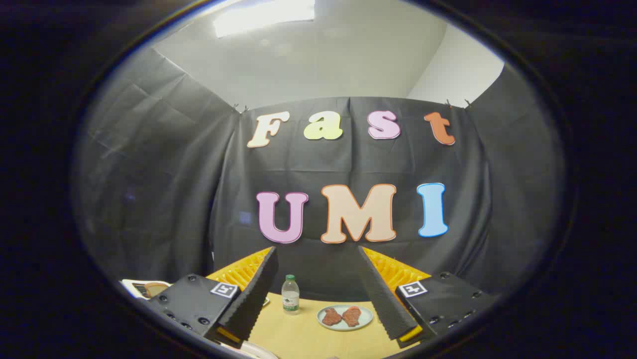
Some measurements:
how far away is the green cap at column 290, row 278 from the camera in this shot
44.5 cm.
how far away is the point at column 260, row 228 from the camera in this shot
79.8 cm.
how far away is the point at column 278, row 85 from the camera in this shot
186.9 cm.
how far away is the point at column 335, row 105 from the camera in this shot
98.0 cm.
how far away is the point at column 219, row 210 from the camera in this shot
83.8 cm.
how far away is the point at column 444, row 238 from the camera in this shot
61.3 cm.
